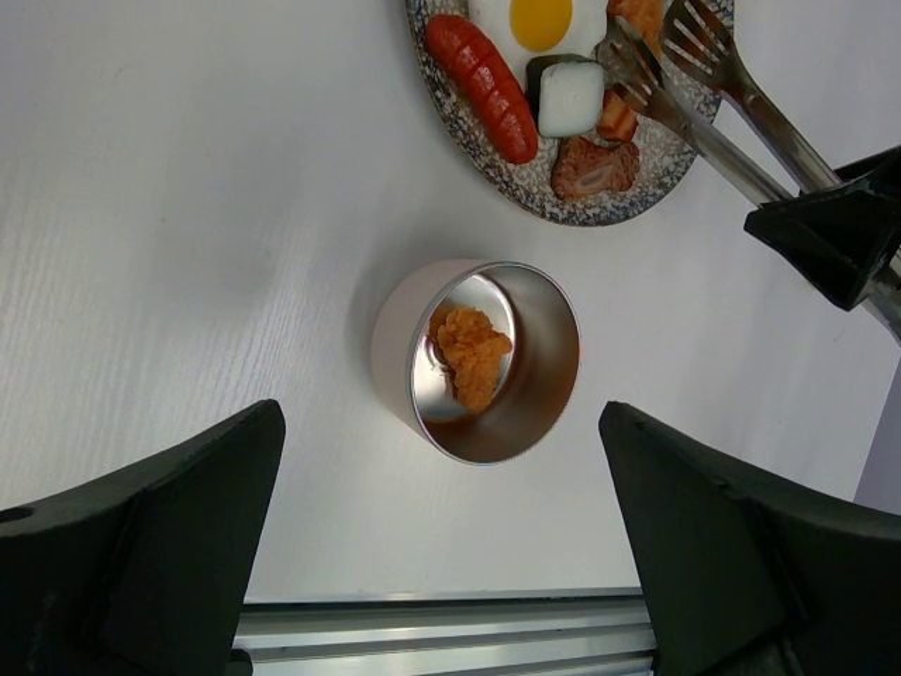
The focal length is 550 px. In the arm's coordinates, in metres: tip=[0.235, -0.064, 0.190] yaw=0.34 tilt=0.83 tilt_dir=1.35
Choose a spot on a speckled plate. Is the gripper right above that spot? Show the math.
Speckled plate: at (668, 158)
Going straight down, the gripper lands at: (284, 323)
Error right in the image ~ 0.281 m
Error up in the image ~ 0.107 m
Image right, in the arm's axes = (cos(yaw), sin(yaw)) = (cos(0.34), sin(0.34)) = (0.943, 0.333)
Image up, in the arm's axes = (-sin(yaw), cos(yaw)) = (-0.333, 0.943)
Move = error right * image right + error up * image up = 0.281 * (0.943, 0.333) + 0.107 * (-0.333, 0.943) = (0.229, 0.194) m
Goal = tip + move = (0.235, -0.064) + (0.229, 0.194) = (0.464, 0.130) m
Length of the move = sqrt(0.229**2 + 0.194**2) = 0.300 m
Lined up (within 0.02 m)? 0.300 >= 0.02, so no
